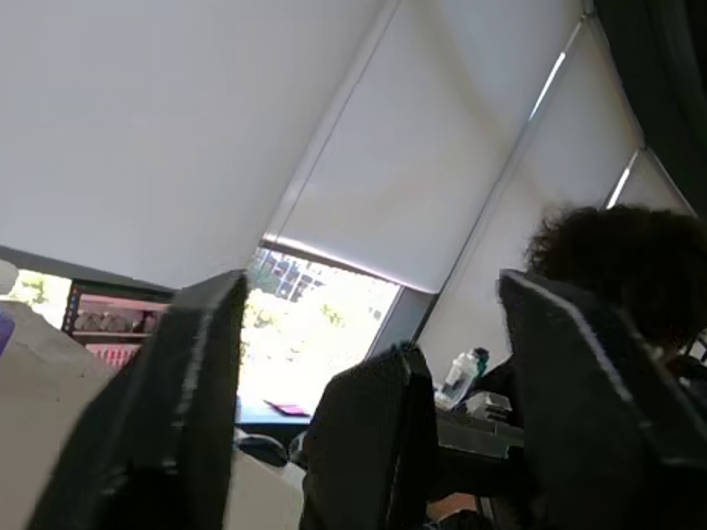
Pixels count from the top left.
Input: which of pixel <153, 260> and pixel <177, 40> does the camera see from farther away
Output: Looking at pixel <153, 260> and pixel <177, 40>, the one further back is pixel <153, 260>.
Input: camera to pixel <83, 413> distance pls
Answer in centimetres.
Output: Pixel <83, 413> has a depth from the camera of 6.8 centimeters.
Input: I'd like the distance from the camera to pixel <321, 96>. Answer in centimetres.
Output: From the lens, pixel <321, 96> is about 129.7 centimeters away.
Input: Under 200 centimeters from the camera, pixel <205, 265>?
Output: Yes.
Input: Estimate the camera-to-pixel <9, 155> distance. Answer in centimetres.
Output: The range from the camera to pixel <9, 155> is 79.9 centimeters.
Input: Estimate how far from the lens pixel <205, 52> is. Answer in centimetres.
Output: The z-distance from the camera to pixel <205, 52> is 100.0 centimeters.
